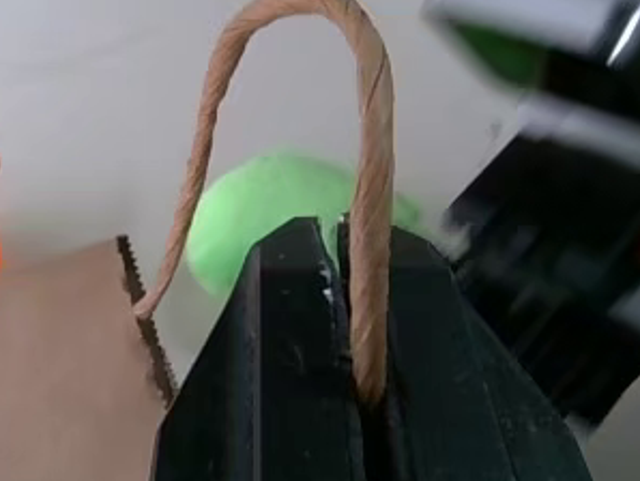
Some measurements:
Can you tell if the point at [411, 252] is closer to the camera than the point at [630, 316]?
[1] Yes [2] No
=> [1]
How far apart are the point at [374, 290] and the point at [303, 181] in real space, point to point?
[1] 42.3 cm [2] 26.5 cm [3] 107.0 cm [4] 67.2 cm
=> [2]
Which is the more distant of the point at [344, 344] and the point at [303, 181]?
[1] the point at [303, 181] [2] the point at [344, 344]
=> [1]
From where this photo was taken, how far away is the point at [160, 467]?
[1] 26.1 cm [2] 16.2 cm [3] 6.3 cm [4] 10.1 cm
=> [3]
What's the length of the vector from the point at [357, 290] to the point at [630, 316]?
[1] 6.1 cm [2] 12.3 cm
=> [2]
